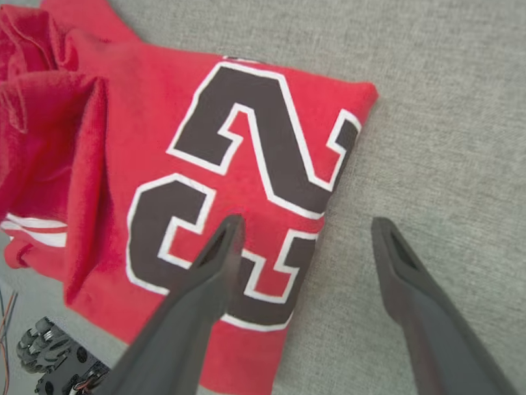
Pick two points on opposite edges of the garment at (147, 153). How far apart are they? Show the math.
Physical size ≈ 12.7 cm
Endpoints: (87, 317), (186, 51)
Apparent size = √((186 - 87)² + (317 - 51)²) = 284 px
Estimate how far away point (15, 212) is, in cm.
16.0
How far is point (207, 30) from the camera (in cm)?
16.4
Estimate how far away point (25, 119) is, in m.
0.134
